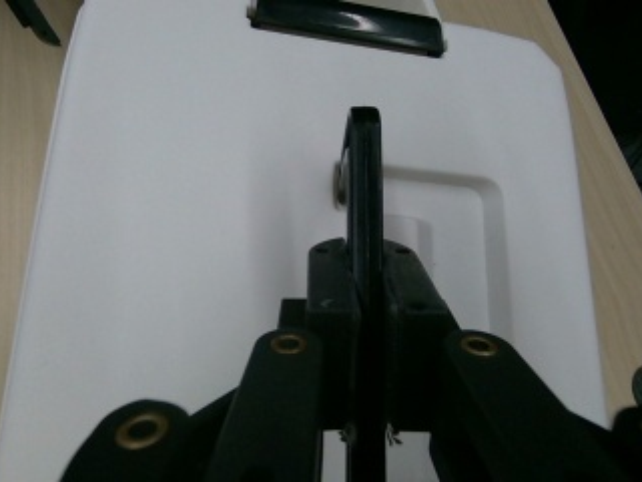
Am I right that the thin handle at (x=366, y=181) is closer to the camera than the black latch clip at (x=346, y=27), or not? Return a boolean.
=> True
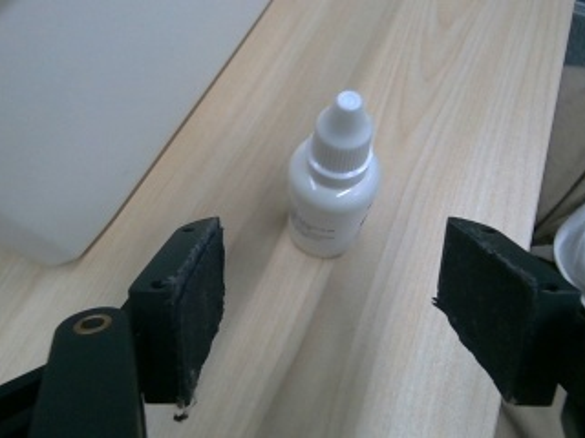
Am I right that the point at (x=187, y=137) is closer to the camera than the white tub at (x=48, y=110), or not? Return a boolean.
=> False
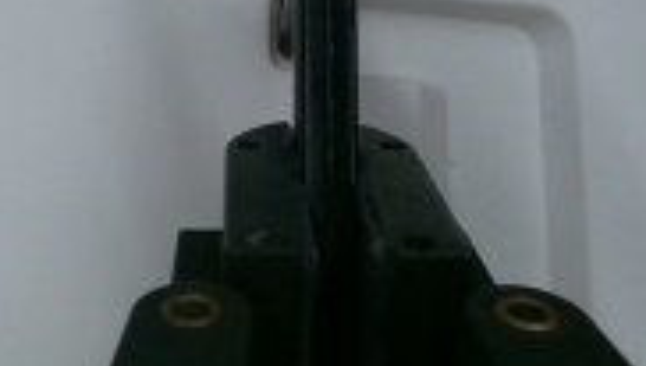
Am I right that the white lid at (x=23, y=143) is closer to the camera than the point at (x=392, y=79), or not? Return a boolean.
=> True
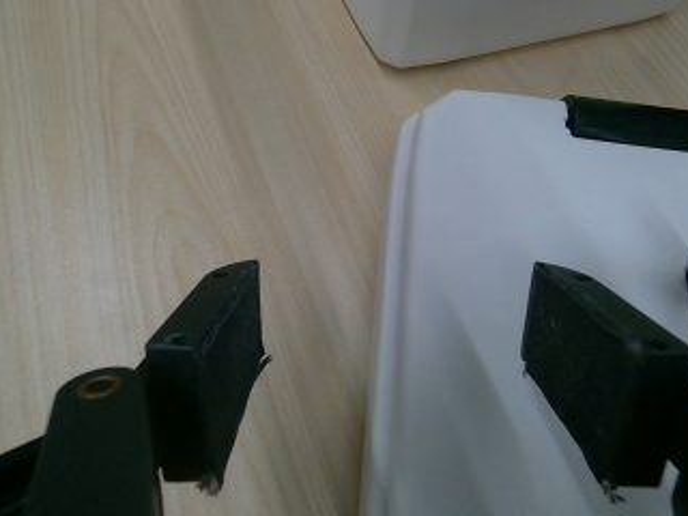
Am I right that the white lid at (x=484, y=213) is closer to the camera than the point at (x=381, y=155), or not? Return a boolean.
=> True
